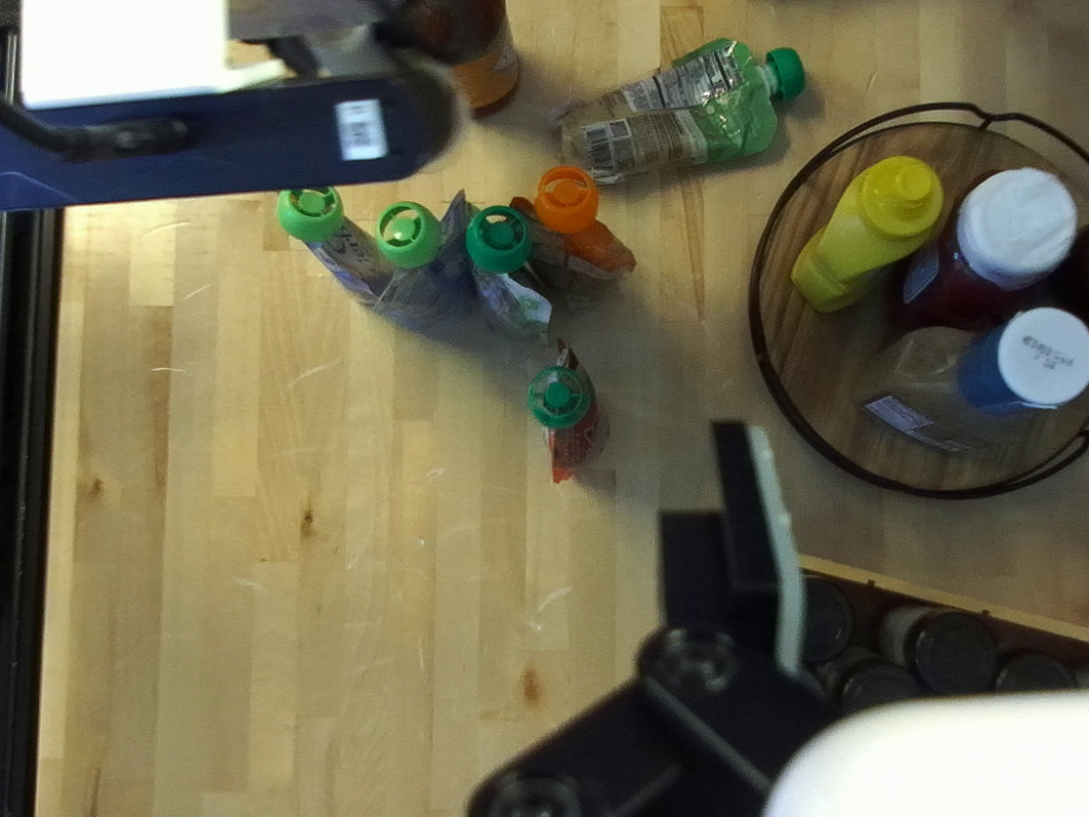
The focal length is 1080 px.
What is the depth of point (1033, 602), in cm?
67.5
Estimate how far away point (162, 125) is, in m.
0.32
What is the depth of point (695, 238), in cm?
69.2
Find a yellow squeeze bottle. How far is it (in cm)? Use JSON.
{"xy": [879, 228], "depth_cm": 52.9}
